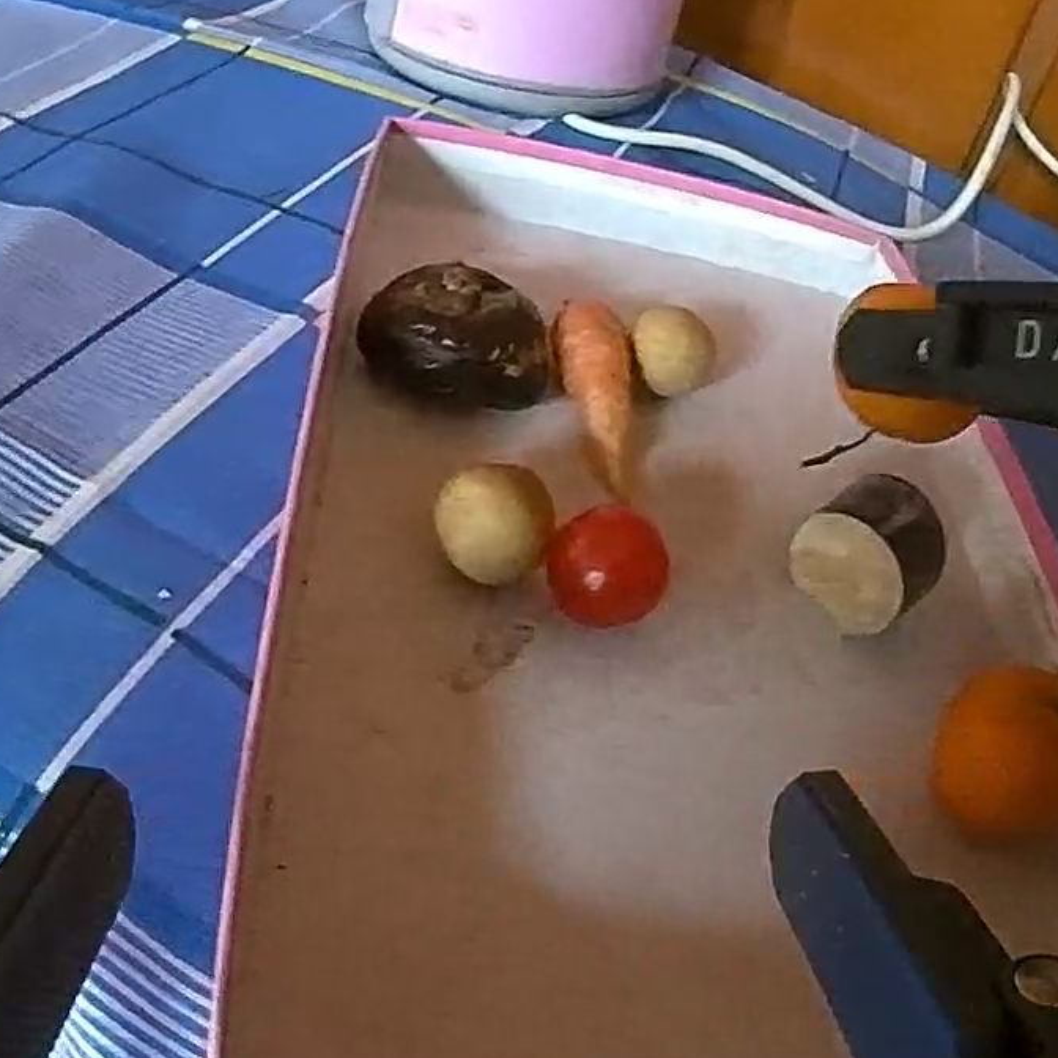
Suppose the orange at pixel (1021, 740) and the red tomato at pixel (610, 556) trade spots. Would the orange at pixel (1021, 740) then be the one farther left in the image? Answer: Yes
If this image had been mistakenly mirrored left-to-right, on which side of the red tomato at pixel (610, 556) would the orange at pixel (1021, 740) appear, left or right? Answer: Left
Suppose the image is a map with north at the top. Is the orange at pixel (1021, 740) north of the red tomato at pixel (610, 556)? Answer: No
